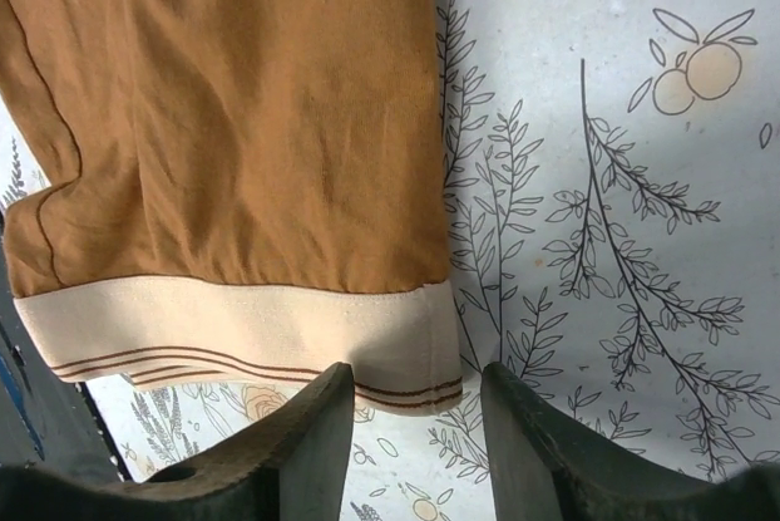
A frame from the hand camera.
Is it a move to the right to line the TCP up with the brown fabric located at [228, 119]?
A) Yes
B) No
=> B) No
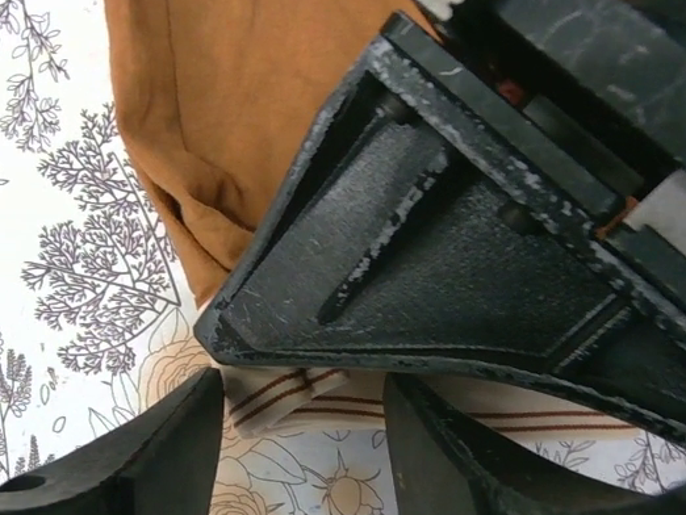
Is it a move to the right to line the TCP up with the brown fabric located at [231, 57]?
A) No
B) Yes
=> A) No
